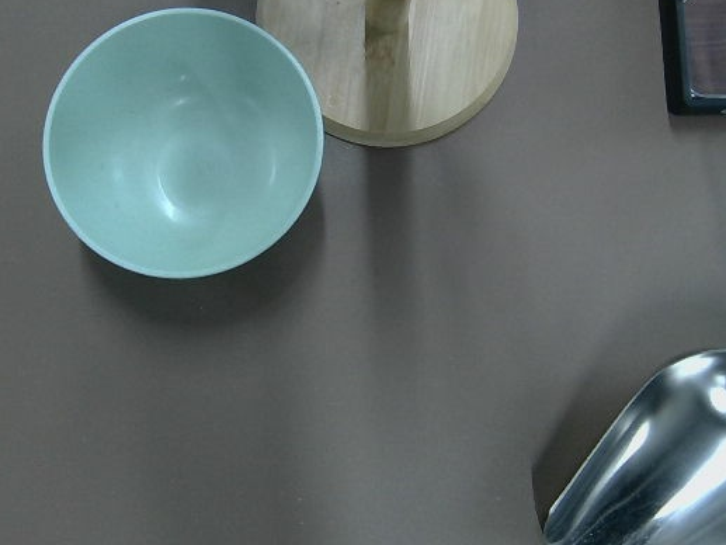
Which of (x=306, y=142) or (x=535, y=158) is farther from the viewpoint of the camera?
(x=535, y=158)

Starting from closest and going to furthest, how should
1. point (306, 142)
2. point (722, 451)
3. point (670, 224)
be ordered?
1. point (306, 142)
2. point (722, 451)
3. point (670, 224)

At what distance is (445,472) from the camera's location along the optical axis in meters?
0.35

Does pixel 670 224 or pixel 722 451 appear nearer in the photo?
pixel 722 451

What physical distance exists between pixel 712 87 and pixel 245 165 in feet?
0.89

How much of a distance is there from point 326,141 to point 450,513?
21.5cm

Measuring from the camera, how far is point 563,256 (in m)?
0.37

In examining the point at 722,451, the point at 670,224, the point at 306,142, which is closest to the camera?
the point at 306,142

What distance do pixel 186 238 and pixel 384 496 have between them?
0.17 meters

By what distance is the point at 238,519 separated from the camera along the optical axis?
1.144ft

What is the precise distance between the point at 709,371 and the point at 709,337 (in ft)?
0.11

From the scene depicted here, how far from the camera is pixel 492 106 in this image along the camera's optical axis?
0.37 metres

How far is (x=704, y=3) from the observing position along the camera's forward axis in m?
0.38

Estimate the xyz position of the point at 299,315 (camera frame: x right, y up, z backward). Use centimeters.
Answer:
(-3.5, -2.4, -36.0)

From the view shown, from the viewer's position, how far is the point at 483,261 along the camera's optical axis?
36.5 centimetres

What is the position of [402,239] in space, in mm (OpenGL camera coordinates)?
(22, 19, -365)

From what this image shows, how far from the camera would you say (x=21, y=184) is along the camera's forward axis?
1.188 feet

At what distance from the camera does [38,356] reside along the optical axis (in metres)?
0.35

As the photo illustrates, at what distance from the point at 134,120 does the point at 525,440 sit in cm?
27.4

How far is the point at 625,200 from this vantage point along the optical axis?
1.217 feet

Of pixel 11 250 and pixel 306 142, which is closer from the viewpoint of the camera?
pixel 306 142

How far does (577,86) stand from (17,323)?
344 mm

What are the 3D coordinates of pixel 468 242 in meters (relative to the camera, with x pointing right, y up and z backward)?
(0.059, 0.017, -0.366)
